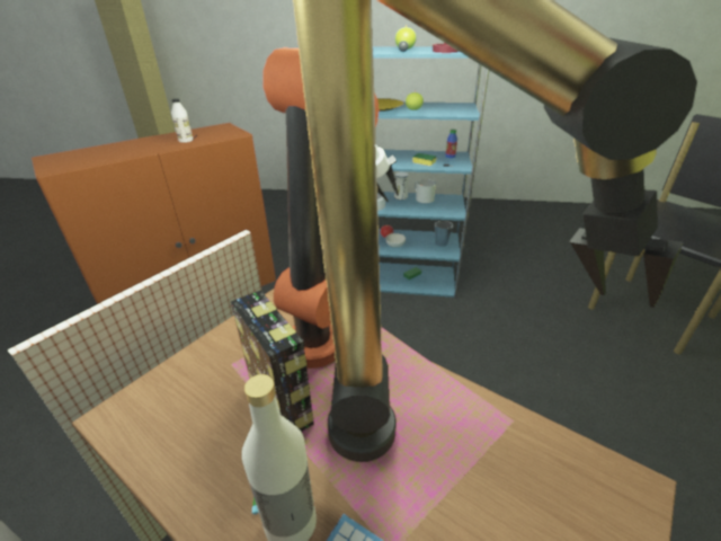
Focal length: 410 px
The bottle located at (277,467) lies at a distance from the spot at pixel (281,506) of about 7.7 cm.
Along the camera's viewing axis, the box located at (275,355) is 60.5 cm out.
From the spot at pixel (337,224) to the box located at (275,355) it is 25.0 cm.
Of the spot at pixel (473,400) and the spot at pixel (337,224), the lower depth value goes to the spot at pixel (337,224).
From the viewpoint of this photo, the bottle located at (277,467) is 47.1 cm away.
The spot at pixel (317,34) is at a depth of 35.8 cm.
